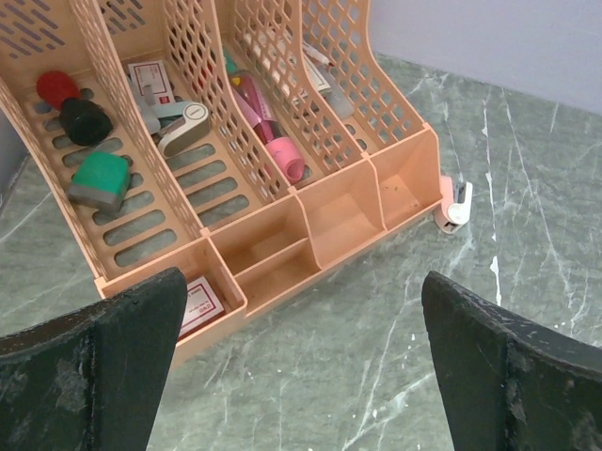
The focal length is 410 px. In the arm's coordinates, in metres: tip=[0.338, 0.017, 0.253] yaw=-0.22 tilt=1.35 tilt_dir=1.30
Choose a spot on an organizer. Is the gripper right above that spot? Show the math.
Organizer: at (277, 218)
Spot straight below the gripper: (253, 365)
Gap right in the picture ≈ 0.008 m
Gap up in the picture ≈ 0.117 m
Picture right, in the arm's axes = (cos(yaw), sin(yaw)) = (cos(-0.22), sin(-0.22)) = (0.976, -0.218)
Picture up, in the arm's axes = (-sin(yaw), cos(yaw)) = (0.218, 0.976)
Move = gap right × picture right + gap up × picture up = 0.008 × (0.976, -0.218) + 0.117 × (0.218, 0.976) = (0.033, 0.112) m
Goal = tip + move = (0.338, 0.017) + (0.033, 0.112) = (0.371, 0.129) m
Distance to move = √(0.033² + 0.112²) = 0.117 m
Lined up (within 0.02 m)? 0.117 ≥ 0.02, so no
